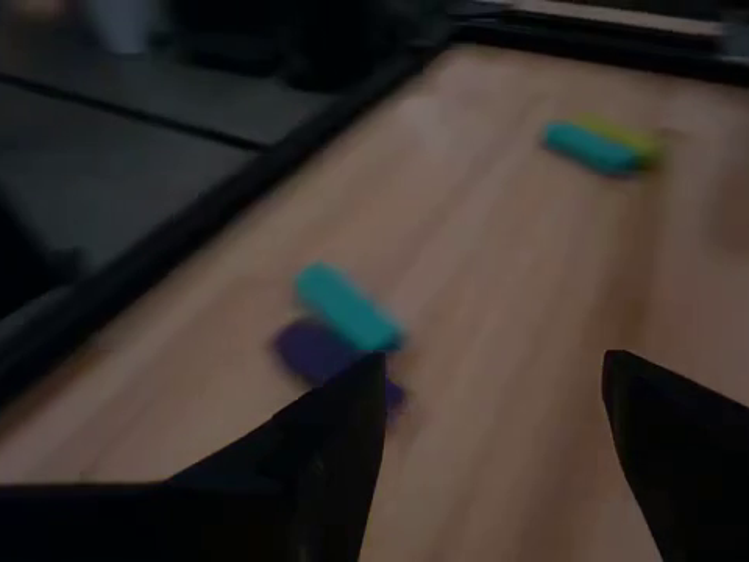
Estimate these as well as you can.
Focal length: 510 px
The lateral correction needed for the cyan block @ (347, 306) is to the left.
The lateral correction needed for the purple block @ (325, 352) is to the left.
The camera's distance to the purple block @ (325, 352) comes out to 252 mm.
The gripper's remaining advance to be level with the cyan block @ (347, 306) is 157 mm.
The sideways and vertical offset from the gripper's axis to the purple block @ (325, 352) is 73 mm to the left and 62 mm down.
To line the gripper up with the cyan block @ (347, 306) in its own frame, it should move 67 mm to the left and 49 mm down.
